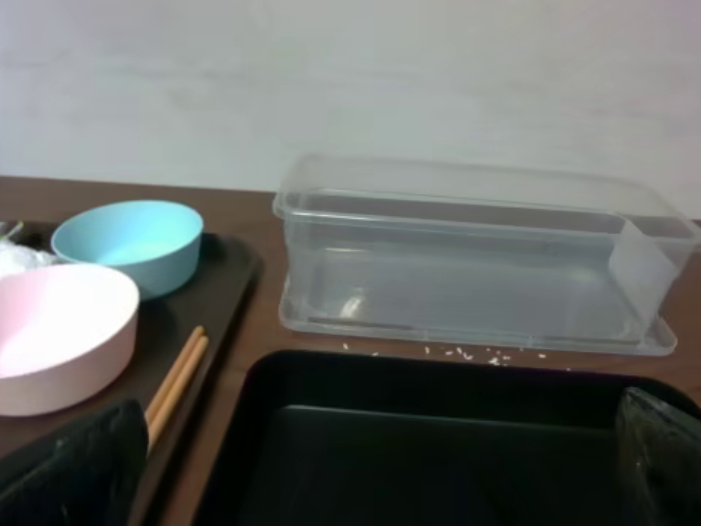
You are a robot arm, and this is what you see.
- Could you tell me the side and height adjustment to line the gripper up with the black tray near (376,440)? Reply in plain English.
- The move is 0.003 m to the right and 0.151 m down.
- Is 0.2 m more than the distance from the fingertips to the light blue bowl near (135,235)?
- no
- how far in front of the tool tip is the black tray near (376,440), along the approach
Reply in plain English.
- That'd be 0.149 m.
